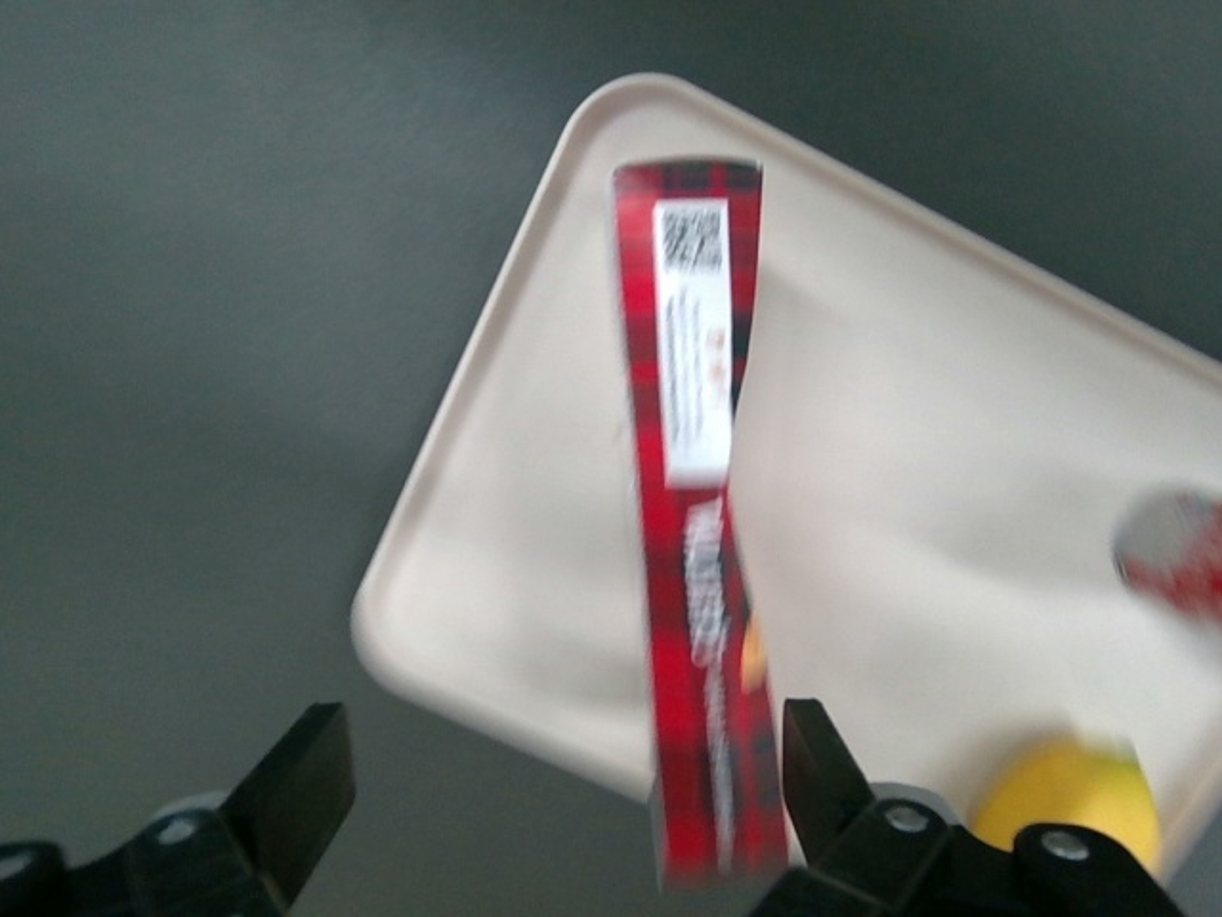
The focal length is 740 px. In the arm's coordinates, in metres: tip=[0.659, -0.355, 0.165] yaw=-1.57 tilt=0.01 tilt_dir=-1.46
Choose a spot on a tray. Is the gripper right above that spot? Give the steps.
Tray: pixel (951, 428)
Going straight down, the gripper lands at: (581, 532)
Gap right in the picture ≈ 0.155 m
Gap up in the picture ≈ 0.044 m
Picture right, in the arm's axes = (cos(yaw), sin(yaw)) = (cos(-1.57), sin(-1.57)) = (0.001, -1.000)
Picture up, in the arm's axes = (-sin(yaw), cos(yaw)) = (1.000, 0.001)
Move = gap right × picture right + gap up × picture up = 0.155 × (0.001, -1.000) + 0.044 × (1.000, 0.001) = (0.044, -0.155) m
Target = tip + move = (0.659, -0.355) + (0.044, -0.155) = (0.703, -0.510) m
Length of the move = √(0.044² + (-0.155)²) = 0.161 m
Lined up (within 0.02 m)? 0.161 ≥ 0.02, so no
